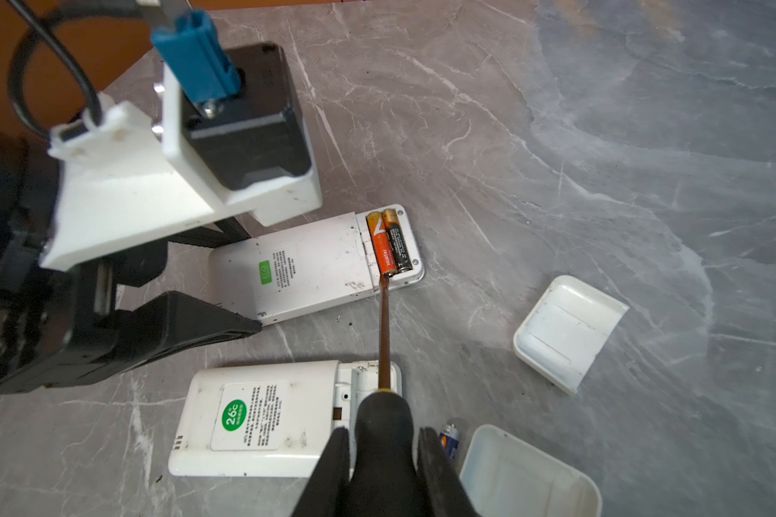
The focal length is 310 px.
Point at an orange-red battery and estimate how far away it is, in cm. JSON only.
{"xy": [376, 224], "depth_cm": 20.5}
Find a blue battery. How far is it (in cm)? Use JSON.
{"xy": [450, 433], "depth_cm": 15.4}
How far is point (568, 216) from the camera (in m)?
0.211
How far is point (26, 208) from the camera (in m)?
0.096
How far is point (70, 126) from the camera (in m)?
0.086
